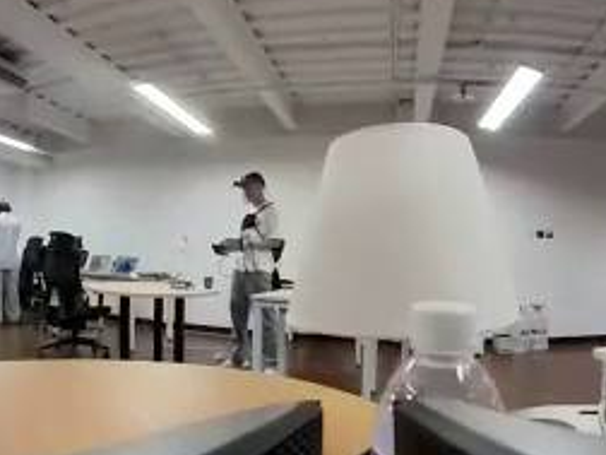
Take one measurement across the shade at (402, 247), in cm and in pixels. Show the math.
True span ≈ 15.9 cm
Edges: (402, 123), (402, 338)
Span in pixels = 338 - 123 = 215 px
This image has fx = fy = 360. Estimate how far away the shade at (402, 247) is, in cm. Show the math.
Distance from the camera = focal length × true span / span in pixels = 360 × 15.9 / 215 = 26.6 cm
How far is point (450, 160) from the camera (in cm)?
27.3
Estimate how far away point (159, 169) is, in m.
4.229
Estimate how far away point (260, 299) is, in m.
2.142
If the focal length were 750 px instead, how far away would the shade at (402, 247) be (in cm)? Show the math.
Distance from the camera = focal length × true span / span in pixels = 750 × 15.9 / 215 = 55.5 cm
